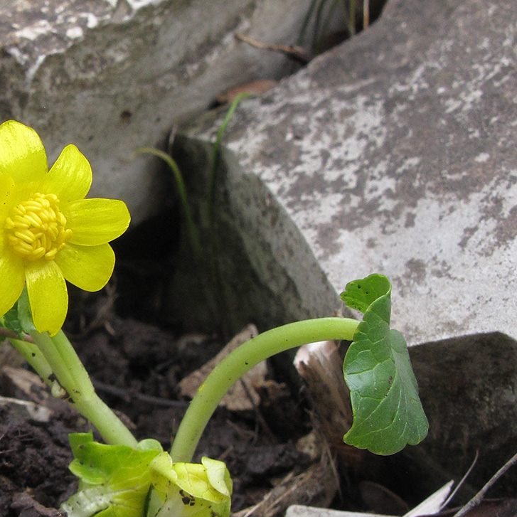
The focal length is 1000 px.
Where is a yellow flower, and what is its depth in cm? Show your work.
Location: (37, 230)
Edges: (37, 134), (37, 330)
Apparent size = 330 − 134 = 196 px
Real size ≈ 2.6 cm
Depth = focal length × real size / apparent size = 1000 × 2.6 / 196 = 13.3 cm
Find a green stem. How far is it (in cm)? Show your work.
Location: (244, 365)
Edges: (171, 449), (353, 319)
Apparent size = √((353 − 171)² + (449 − 319)²) = 224 px
Real size ≈ 3.1 cm
Depth = focal length × real size / apparent size = 1000 × 3.1 / 224 = 13.8 cm
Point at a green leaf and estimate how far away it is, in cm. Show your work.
Location: (380, 375)
Edges: (367, 276), (391, 453)
Apparent size = √((391 − 367)² + (453 − 276)²) = 179 px
Real size ≈ 2.3 cm
Depth = focal length × real size / apparent size = 1000 × 2.3 / 179 = 12.8 cm
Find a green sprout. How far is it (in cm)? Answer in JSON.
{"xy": [122, 463], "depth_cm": 14.4}
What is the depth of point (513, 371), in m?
0.152
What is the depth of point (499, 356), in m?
0.153
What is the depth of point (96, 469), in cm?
14.7
